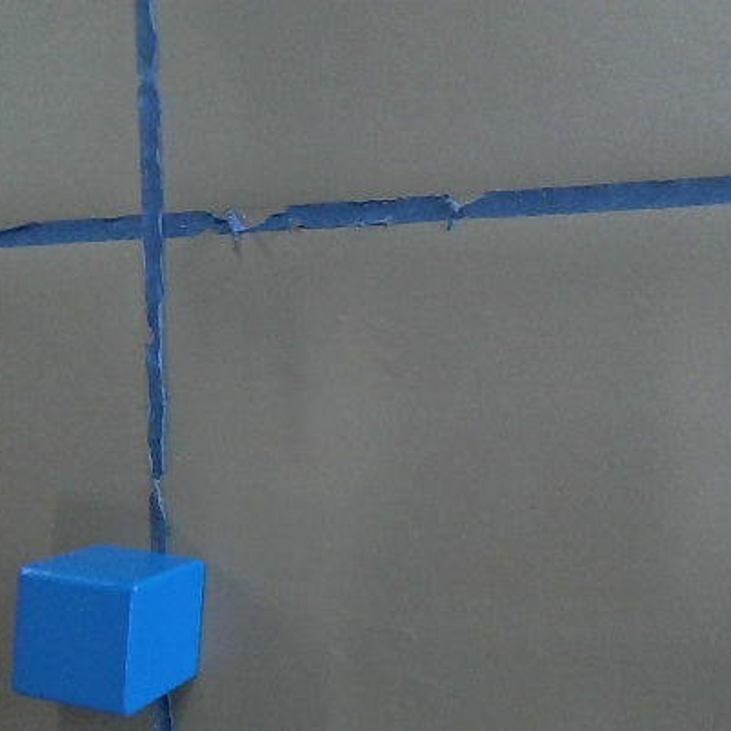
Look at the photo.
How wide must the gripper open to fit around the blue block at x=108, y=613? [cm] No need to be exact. Something like 7 cm.
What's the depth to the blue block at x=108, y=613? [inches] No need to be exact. Somewhere near 12 in.
